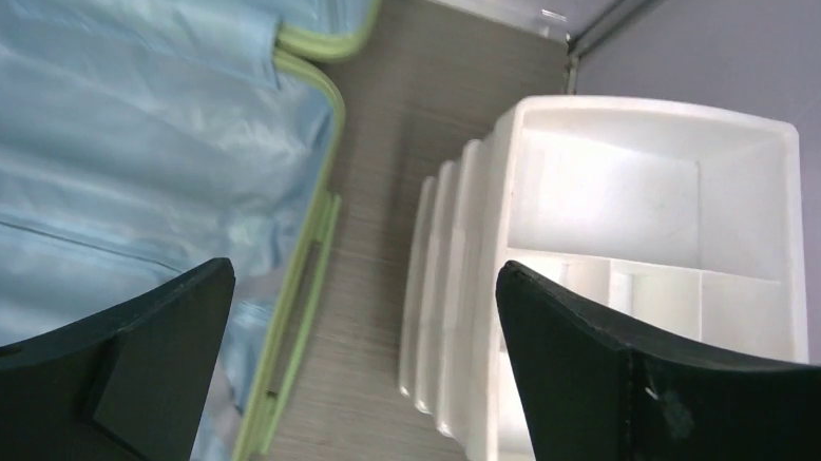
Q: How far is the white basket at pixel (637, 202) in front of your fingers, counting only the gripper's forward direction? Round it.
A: 5 inches more.
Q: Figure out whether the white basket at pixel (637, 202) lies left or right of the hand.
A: Going by the photo, right.
